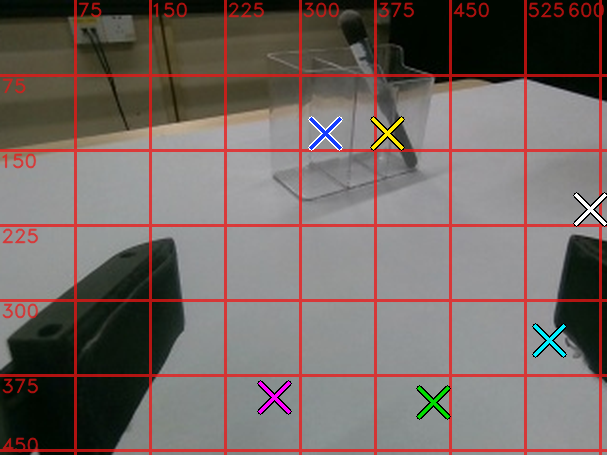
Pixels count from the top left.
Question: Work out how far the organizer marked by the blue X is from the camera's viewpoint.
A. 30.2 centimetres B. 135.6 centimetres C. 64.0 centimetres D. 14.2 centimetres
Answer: A. 30.2 centimetres

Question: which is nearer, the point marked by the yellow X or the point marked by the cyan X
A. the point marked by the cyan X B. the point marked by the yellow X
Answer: A. the point marked by the cyan X

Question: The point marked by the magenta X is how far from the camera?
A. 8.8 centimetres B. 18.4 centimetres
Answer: B. 18.4 centimetres

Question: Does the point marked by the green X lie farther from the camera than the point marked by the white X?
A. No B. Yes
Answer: A. No

